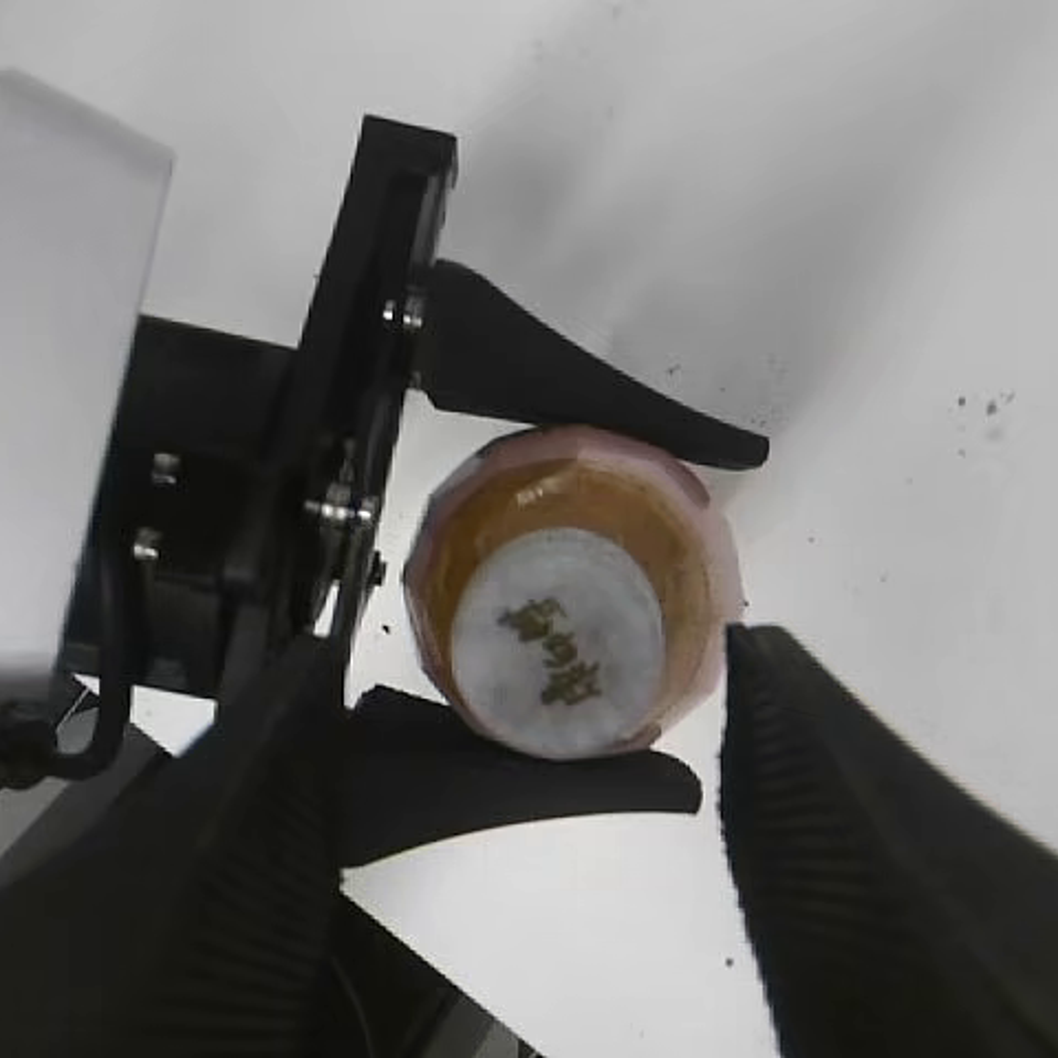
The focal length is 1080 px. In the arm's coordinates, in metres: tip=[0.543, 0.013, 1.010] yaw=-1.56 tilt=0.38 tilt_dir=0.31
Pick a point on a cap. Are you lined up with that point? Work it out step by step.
Cap: at (560, 624)
Going straight down, the gripper lands at: (550, 678)
Gap right in the picture ≈ 0.001 m
Gap up in the picture ≈ 0.007 m
Picture right, in the arm's axes = (cos(yaw), sin(yaw)) = (cos(-1.56), sin(-1.56)) = (0.011, -1.000)
Picture up, in the arm's axes = (-sin(yaw), cos(yaw)) = (1.000, 0.011)
Move = gap right × picture right + gap up × picture up = 0.001 × (0.011, -1.000) + 0.007 × (1.000, 0.011) = (0.007, -0.001) m
Target = tip + move = (0.543, 0.013) + (0.007, -0.001) = (0.550, 0.012) m
Length of the move = √(0.007² + (-0.001)²) = 0.007 m
Lined up (within 0.02 m)? 0.007 < 0.02, so yes
